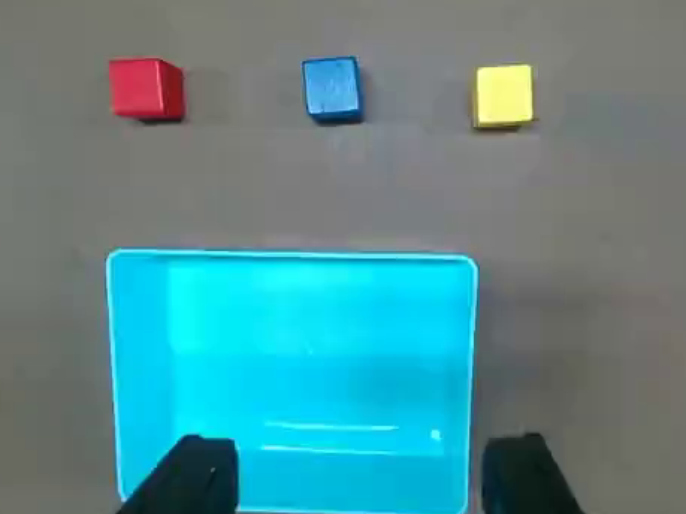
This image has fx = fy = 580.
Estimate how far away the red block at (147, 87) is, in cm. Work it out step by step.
Actual size ≈ 5.3 cm
Edge pixels: (147, 59), (147, 118)
Apparent size = 118 - 59 = 59 px
Distance from the camera = focal length × actual size / apparent size = 580 × 5.3 / 59 = 52.1 cm
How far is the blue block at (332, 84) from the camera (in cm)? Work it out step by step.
Actual size ≈ 5.5 cm
Edge pixels: (330, 59), (335, 121)
Apparent size = √((335 - 330)² + (121 - 59)²) = 62 px
Distance from the camera = focal length × actual size / apparent size = 580 × 5.5 / 62 = 51.5 cm
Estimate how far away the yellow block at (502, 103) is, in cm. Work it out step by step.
Actual size ≈ 5.3 cm
Edge pixels: (501, 67), (504, 126)
Apparent size = √((504 - 501)² + (126 - 67)²) = 59 px
Distance from the camera = focal length × actual size / apparent size = 580 × 5.3 / 59 = 52.1 cm
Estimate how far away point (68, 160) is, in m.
0.59
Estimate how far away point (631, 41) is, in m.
0.56
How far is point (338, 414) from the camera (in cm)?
61.4
